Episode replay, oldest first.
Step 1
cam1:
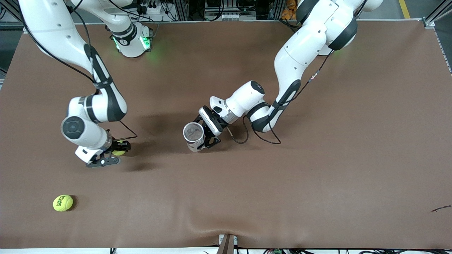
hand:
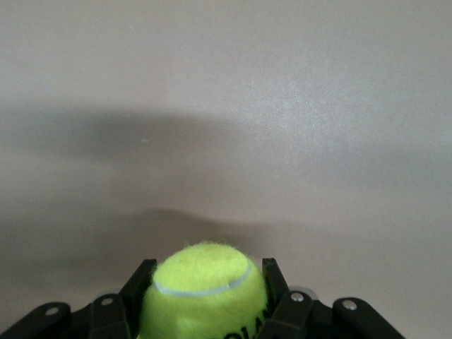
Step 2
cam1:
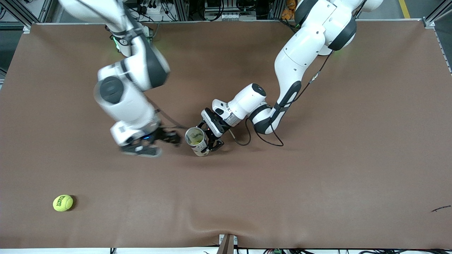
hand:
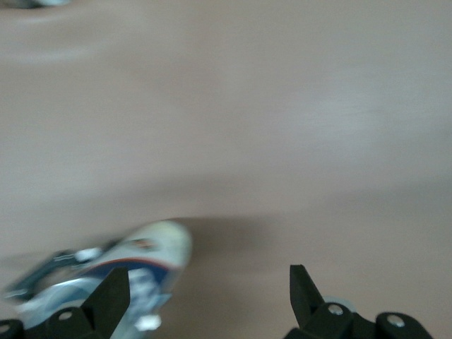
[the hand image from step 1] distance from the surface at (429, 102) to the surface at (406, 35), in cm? About 5.0 cm
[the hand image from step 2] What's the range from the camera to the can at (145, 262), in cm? About 26.8 cm
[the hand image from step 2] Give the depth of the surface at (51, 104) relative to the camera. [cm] About 40.4 cm
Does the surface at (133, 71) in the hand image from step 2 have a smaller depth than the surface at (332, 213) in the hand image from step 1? No
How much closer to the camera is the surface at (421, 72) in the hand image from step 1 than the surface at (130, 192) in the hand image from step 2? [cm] 20.8 cm
